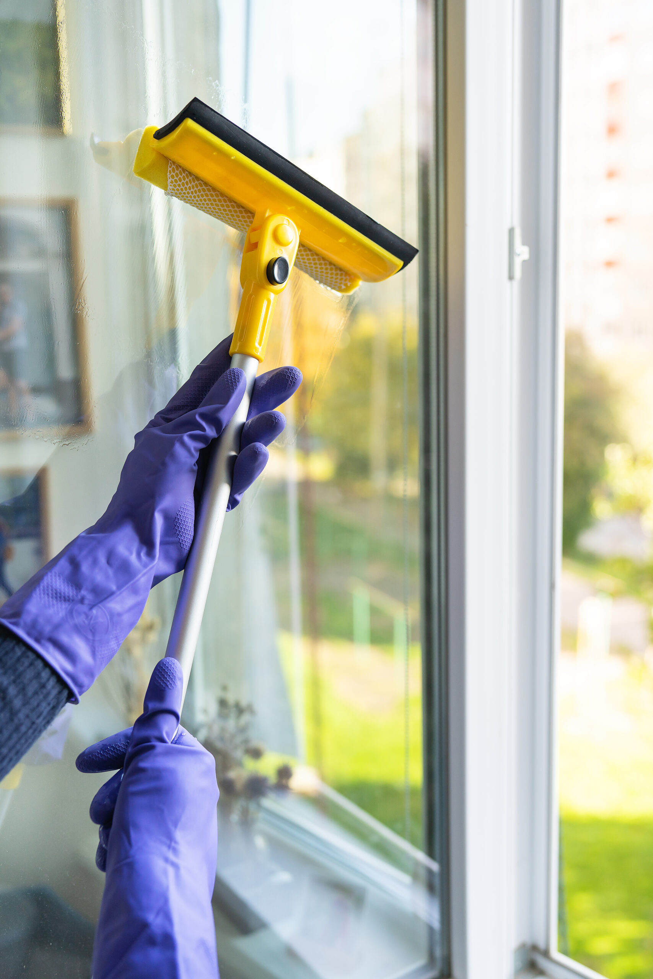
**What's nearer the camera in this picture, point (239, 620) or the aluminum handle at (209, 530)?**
the aluminum handle at (209, 530)

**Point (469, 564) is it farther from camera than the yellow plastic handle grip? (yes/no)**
yes

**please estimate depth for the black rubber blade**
~63.8 cm

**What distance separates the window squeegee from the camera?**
~63.9 cm

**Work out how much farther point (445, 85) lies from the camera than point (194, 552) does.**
~16.2 cm

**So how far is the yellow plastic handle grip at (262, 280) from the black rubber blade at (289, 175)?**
~8.0 cm

